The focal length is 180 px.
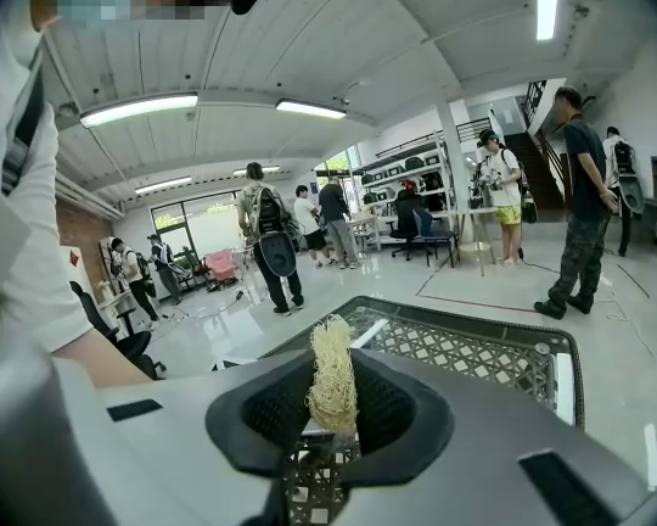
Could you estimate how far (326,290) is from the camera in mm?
2429

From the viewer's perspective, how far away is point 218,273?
366.3 centimetres

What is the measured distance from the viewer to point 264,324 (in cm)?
194.5

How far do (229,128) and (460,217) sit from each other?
13.555 feet

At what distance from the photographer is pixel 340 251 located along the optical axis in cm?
313.6

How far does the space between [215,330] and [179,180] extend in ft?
10.12

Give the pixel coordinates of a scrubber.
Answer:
(333, 370)

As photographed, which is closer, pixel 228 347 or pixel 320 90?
pixel 228 347

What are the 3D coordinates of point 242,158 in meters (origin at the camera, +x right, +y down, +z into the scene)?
(-1.835, -2.194, 3.389)

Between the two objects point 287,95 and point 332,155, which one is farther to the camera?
point 332,155

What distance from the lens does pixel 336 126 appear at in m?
3.14

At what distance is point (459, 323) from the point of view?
0.37m

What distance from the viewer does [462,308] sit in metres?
1.30

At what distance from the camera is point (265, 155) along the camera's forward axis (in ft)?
11.98

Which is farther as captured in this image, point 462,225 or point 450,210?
point 450,210

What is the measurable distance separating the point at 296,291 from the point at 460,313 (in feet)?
5.49

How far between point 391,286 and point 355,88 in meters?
2.86

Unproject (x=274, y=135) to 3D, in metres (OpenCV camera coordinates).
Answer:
(-1.055, -2.428, 3.025)
